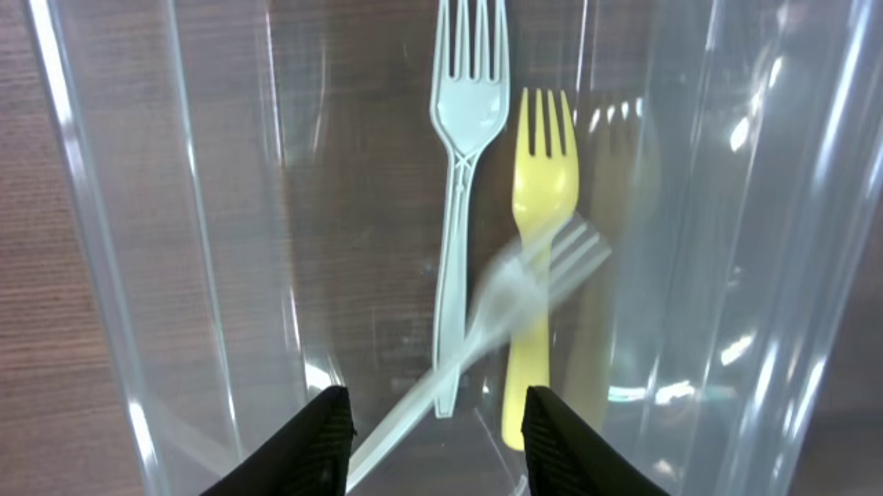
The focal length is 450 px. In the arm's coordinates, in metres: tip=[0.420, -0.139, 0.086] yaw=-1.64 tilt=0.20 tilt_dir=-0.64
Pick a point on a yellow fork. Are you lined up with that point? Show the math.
Yellow fork: pixel (542, 207)
Going straight down, the gripper lands at: (416, 267)
Error right in the picture ≈ 0.047 m
Error up in the picture ≈ 0.026 m
Picture right, in the arm's axes = (cos(yaw), sin(yaw)) = (cos(-1.64), sin(-1.64)) = (-0.069, -0.998)
Picture up, in the arm's axes = (-sin(yaw), cos(yaw)) = (0.998, -0.069)
Move = error right × picture right + error up × picture up = 0.047 × (-0.069, -0.998) + 0.026 × (0.998, -0.069) = (0.023, -0.049) m
Target = tip + move = (0.420, -0.139) + (0.023, -0.049) = (0.443, -0.188) m
Distance to move = √(0.023² + (-0.049)²) = 0.054 m
Lined up (within 0.02 m)? 0.054 ≥ 0.02, so no
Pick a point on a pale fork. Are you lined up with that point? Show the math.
Pale fork: pixel (462, 164)
Going straight down, the gripper lands at: (416, 267)
Error right in the picture ≈ 0.017 m
Error up in the picture ≈ 0.042 m
Picture right, in the arm's axes = (cos(yaw), sin(yaw)) = (cos(-1.64), sin(-1.64)) = (-0.069, -0.998)
Picture up, in the arm's axes = (-sin(yaw), cos(yaw)) = (0.998, -0.069)
Move = error right × picture right + error up × picture up = 0.017 × (-0.069, -0.998) + 0.042 × (0.998, -0.069) = (0.041, -0.020) m
Target = tip + move = (0.420, -0.139) + (0.041, -0.020) = (0.461, -0.159) m
Distance to move = √(0.041² + (-0.020)²) = 0.046 m
Lined up (within 0.02 m)? 0.046 ≥ 0.02, so no
